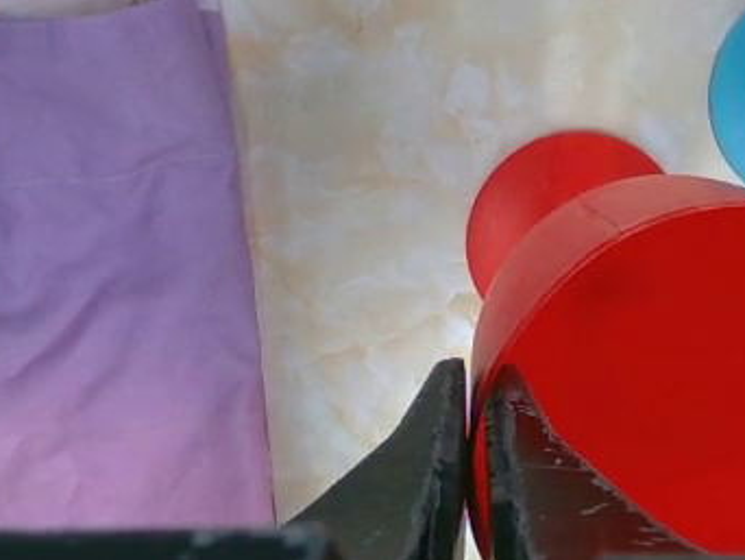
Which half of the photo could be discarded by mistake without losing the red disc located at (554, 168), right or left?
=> left
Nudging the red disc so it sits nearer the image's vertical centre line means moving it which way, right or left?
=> left
